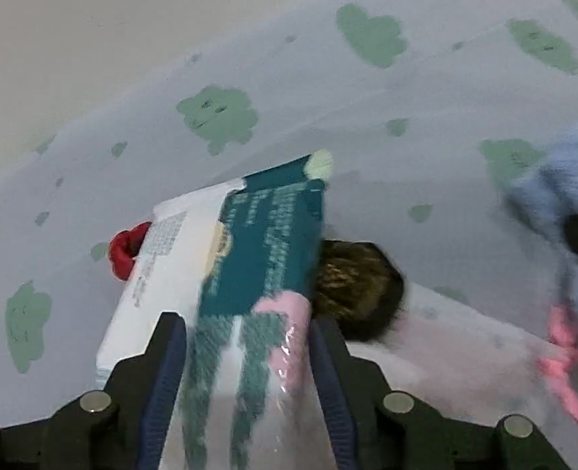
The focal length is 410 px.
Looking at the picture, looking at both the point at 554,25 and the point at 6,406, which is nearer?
the point at 6,406

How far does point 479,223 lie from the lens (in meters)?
0.176

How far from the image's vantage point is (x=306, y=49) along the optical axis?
25.7 cm

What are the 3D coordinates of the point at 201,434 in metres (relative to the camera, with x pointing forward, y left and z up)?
(0.103, 0.023, -0.056)

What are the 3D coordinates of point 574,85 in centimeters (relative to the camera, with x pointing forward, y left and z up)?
(19.6, -17.9, 8.7)

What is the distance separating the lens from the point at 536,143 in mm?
187

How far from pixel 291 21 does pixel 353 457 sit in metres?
0.286

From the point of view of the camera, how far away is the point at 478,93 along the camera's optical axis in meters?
0.210

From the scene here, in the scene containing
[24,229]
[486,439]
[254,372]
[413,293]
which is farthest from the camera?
[24,229]

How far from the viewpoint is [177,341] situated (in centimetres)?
10.7

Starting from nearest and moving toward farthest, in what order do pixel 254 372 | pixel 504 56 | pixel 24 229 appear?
1. pixel 254 372
2. pixel 504 56
3. pixel 24 229

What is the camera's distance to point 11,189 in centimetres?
27.1

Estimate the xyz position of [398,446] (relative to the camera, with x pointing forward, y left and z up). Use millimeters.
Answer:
(72, -23, -42)

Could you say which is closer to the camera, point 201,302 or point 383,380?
point 383,380

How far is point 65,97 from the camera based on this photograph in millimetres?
283

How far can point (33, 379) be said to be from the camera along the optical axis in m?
0.189

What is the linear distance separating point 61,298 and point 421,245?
0.645ft

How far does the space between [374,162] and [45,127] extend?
0.265 meters

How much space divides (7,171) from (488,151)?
351 millimetres

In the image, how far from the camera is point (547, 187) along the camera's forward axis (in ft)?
0.516

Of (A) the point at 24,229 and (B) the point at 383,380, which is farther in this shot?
(A) the point at 24,229

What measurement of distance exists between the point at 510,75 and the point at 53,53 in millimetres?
320
